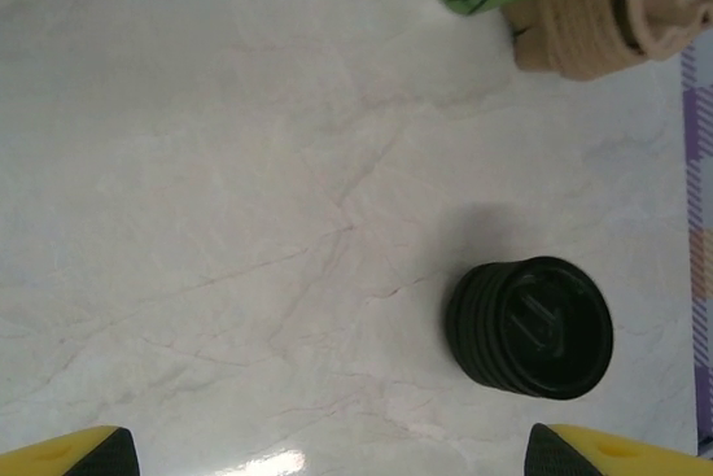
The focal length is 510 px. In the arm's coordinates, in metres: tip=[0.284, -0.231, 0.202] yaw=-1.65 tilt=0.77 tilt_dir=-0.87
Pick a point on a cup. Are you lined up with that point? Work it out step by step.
Cup: pixel (529, 328)
Where the gripper would land, going straight down: (110, 353)
Gap right in the picture ≈ 0.249 m
Gap up in the picture ≈ 0.003 m
Picture right, in the arm's axes = (cos(yaw), sin(yaw)) = (cos(-1.65), sin(-1.65)) = (-0.079, -0.997)
Picture up, in the arm's axes = (-sin(yaw), cos(yaw)) = (0.997, -0.079)
Move = gap right × picture right + gap up × picture up = 0.249 × (-0.079, -0.997) + 0.003 × (0.997, -0.079) = (-0.017, -0.248) m
New position = tip + move = (0.284, -0.231) + (-0.017, -0.248) = (0.267, -0.479) m
Distance to move = √((-0.017)² + (-0.248)²) = 0.249 m
Lined up (within 0.02 m)? 0.249 ≥ 0.02, so no
